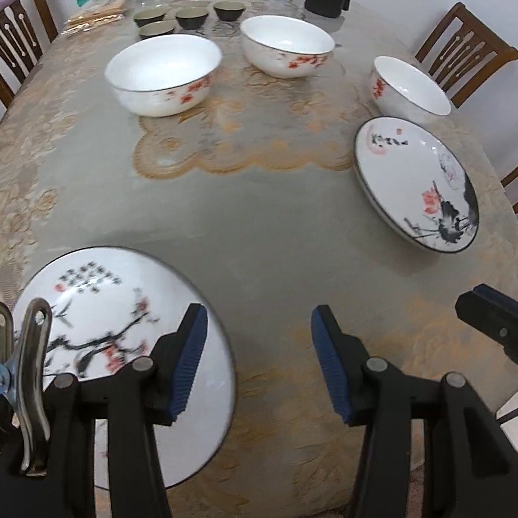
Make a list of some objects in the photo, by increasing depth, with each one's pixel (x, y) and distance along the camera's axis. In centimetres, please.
white floral plate: [111, 306], 18.1 cm
white floral bowl: [162, 76], 27.7 cm
white floral plate: [413, 180], 28.4 cm
small dark bowl: [154, 29], 31.4 cm
white floral bowl: [399, 89], 33.3 cm
white floral bowl: [281, 47], 33.4 cm
small dark bowl: [156, 13], 34.4 cm
small dark bowl: [192, 18], 34.4 cm
small dark bowl: [229, 11], 36.9 cm

